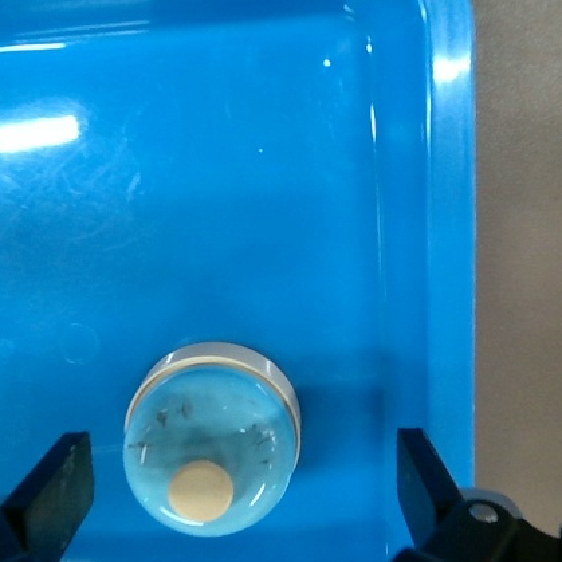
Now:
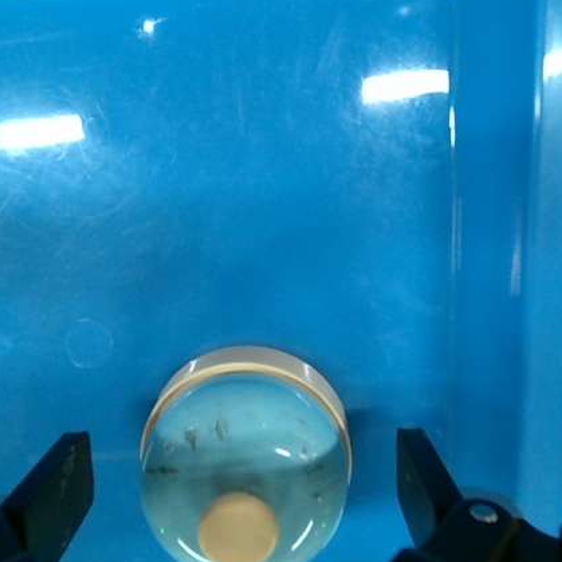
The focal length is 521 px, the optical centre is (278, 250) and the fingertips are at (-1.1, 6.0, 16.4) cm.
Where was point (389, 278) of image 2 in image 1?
[328, 276]
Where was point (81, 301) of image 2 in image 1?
[72, 308]
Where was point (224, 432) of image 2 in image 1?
[188, 413]
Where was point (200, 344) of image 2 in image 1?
[173, 340]
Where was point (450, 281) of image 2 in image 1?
[377, 273]
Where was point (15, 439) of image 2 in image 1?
[17, 435]
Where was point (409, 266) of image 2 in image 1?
[344, 263]
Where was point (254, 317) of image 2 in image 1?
[216, 316]
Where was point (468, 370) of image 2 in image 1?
[393, 353]
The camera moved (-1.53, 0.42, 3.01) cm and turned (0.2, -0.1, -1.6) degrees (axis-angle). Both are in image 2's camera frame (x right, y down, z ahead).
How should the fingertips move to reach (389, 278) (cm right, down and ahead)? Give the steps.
Same point in image 1: (328, 276)
Lens distortion: small
With the camera's turn undone = (328, 276) rotated by (-0.2, 0.1, 1.6) degrees = (328, 279)
Shift in x = 328 - 389 = -61 px
Pixels from centre = 328 - 278 = 50 px
Depth = (focal length · move right - pixels from centre · move ahead) / shift = (521 · (-1.53) - 50 · 3.01) / (-61) = (-797.13 - 150.5) / (-61) = -947.63 / (-61) = 15.5 cm
Right of the camera = (x - centre x) · depth / focal length = (389 - 278) · 15.5 / 521 = 3.3 cm
Down from the camera = (y - centre y) · depth / focal length = (278 - 250) · 15.5 / 521 = 0.8 cm
Offset = (right, down, depth) - fingertips = (3.3, 0.8, 15.5) - (-1.1, 6.0, 16.4) = (4.4, -5.2, -0.9) cm
If I closed now, would that point be between the fingertips? no
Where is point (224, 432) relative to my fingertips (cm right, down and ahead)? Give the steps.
Same point in image 1: (188, 413)
Lens distortion: small
With the camera's turn undone = (188, 413) rotated by (-0.2, 0.1, 1.6) degrees = (184, 412)
Shift in x = 184 - 224 = -40 px
Pixels from centre = 184 - 278 = -94 px
Depth = (focal length · move right - pixels from centre · move ahead) / shift = (521 · (-1.53) - (-94) · 3.01) / (-40) = (-797.13 - (-282.94)) / (-40) = -514.19 / (-40) = 12.9 cm
Right of the camera = (x - centre x) · depth / focal length = (224 - 278) · 12.9 / 521 = -1.3 cm
Down from the camera = (y - centre y) · depth / focal length = (432 - 250) · 12.9 / 521 = 4.5 cm
Offset = (right, down, depth) - fingertips = (-1.3, 4.5, 12.9) - (-1.1, 6.0, 16.4) = (-0.2, -1.5, -3.5) cm
If I closed now, would that point be between the fingertips? no
